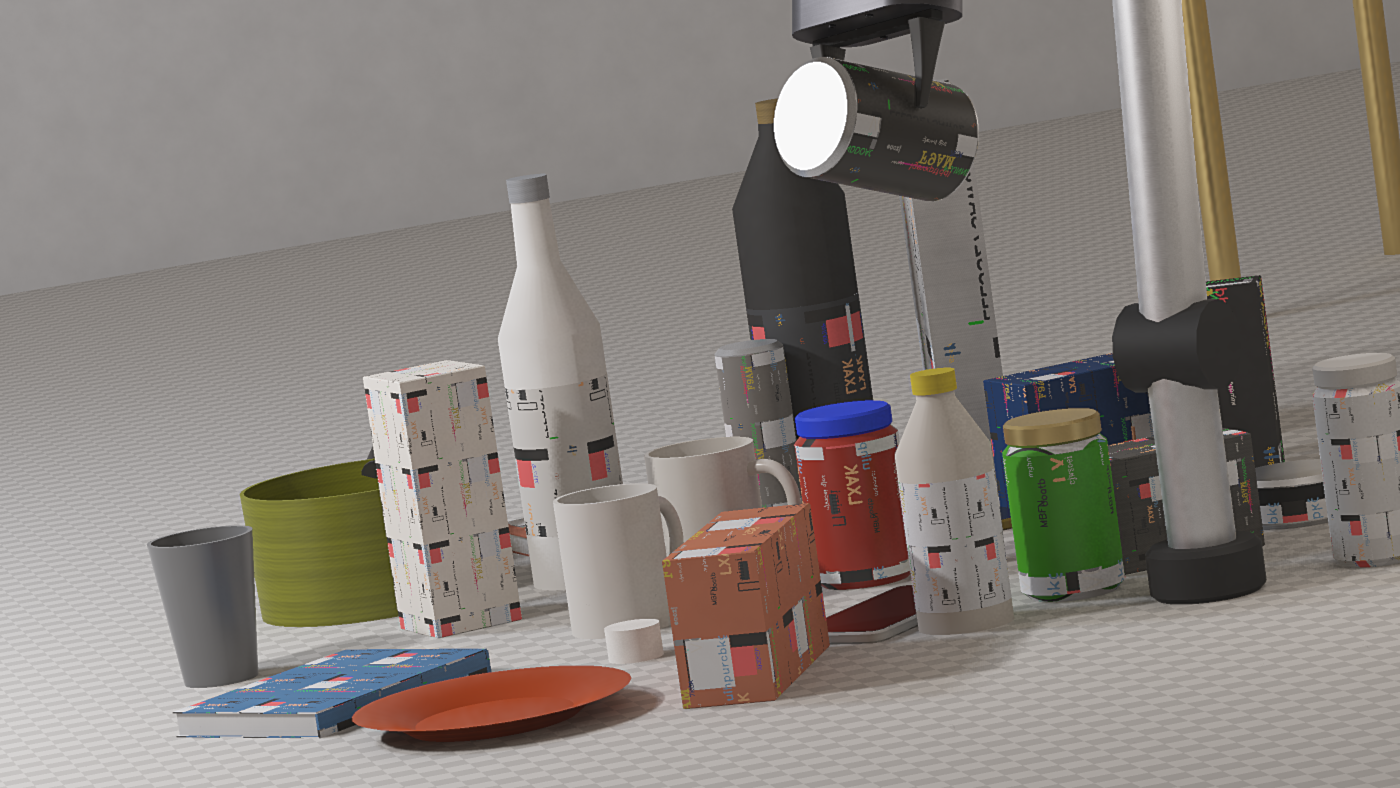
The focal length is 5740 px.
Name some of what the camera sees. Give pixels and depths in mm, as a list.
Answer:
- jar [853, 493]: 4022 mm
- can [875, 130]: 3477 mm

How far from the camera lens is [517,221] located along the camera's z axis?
13.766 ft

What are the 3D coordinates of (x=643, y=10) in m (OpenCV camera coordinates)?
(-0.069, -0.468, 7.014)

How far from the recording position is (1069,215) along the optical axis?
610.9cm

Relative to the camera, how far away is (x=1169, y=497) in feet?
12.507

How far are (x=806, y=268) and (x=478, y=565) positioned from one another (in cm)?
45.0

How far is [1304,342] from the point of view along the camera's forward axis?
4.928 meters

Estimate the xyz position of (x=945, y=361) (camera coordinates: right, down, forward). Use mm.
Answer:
(185, -25, 4334)

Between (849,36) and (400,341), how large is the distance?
2330 millimetres

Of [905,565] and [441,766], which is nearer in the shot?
[441,766]

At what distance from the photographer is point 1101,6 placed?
7164 mm

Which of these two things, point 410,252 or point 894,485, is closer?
point 894,485

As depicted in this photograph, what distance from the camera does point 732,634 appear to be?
12.051ft

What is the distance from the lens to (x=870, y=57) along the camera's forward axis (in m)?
7.094

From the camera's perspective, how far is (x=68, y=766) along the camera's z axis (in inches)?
149.37

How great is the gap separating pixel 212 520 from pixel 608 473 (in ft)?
2.240

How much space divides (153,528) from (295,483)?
499 mm

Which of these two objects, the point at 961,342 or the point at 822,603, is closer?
the point at 822,603
